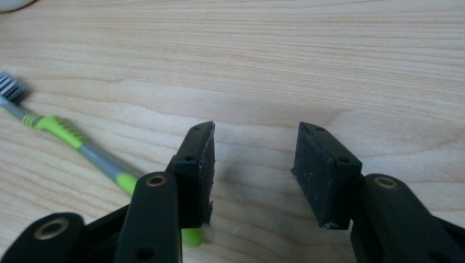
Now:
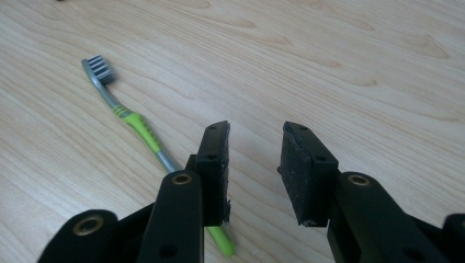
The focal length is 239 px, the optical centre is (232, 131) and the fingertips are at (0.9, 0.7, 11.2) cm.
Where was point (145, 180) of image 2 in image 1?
[76, 189]
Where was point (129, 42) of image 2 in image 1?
[41, 51]
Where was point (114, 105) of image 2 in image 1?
[23, 116]
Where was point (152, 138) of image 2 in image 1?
[71, 134]
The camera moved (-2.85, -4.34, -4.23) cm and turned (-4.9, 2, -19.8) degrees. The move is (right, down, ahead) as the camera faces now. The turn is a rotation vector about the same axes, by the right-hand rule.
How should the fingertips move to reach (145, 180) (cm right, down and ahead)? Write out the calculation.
Match in image 1: (76, 189)
Lens distortion: small
Corrected for the turn = (76, 189) rotated by (4.9, -2, 19.8) degrees = (58, 111)
Parallax in x = 58 − 145 = -87 px
Pixels from centre = 58 − 232 = -174 px
Depth = (focal length × move right − pixels from centre × move ahead) ÷ parallax = (239 × (-2.85) − (-174) × (-4.23)) ÷ (-87) = (-681.15 − 736.02) ÷ (-87) = -1417.17 ÷ (-87) = 16.3 cm
Right of the camera = (x − centre x) × depth ÷ focal length = (145 − 232) × 16.3 ÷ 239 = -5.9 cm
Down from the camera = (y − centre y) × depth ÷ focal length = (180 − 131) × 16.3 ÷ 239 = 3.3 cm
Offset = (right, down, depth) − fingertips = (-5.9, 3.3, 16.3) − (0.9, 0.7, 11.2) = (-6.8, 2.6, 5.1) cm
Would closing now pinch that exact spot? no
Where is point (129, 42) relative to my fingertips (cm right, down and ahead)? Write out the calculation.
Match in image 1: (41, 51)
Lens distortion: small
Corrected for the turn = (41, 51) rotated by (4.9, -2, 19.8) degrees = (63, -42)
Parallax in y = -42 − 42 = -84 px
Pixels from centre = -42 − 131 = -173 px
Depth = (focal length × move down − pixels from centre × move ahead) ÷ parallax = (239 × (-4.34) − (-173) × (-4.23)) ÷ (-84) = (-1037.26 − 731.79) ÷ (-84) = -1769.05 ÷ (-84) = 21.1 cm
Right of the camera = (x − centre x) × depth ÷ focal length = (129 − 232) × 21.1 ÷ 239 = -9.1 cm
Down from the camera = (y − centre y) × depth ÷ focal length = (42 − 131) × 21.1 ÷ 239 = -7.9 cm
Offset = (right, down, depth) − fingertips = (-9.1, -7.9, 21.1) − (0.9, 0.7, 11.2) = (-10.0, -8.6, 9.9) cm
Would closing now pinch that exact spot? no
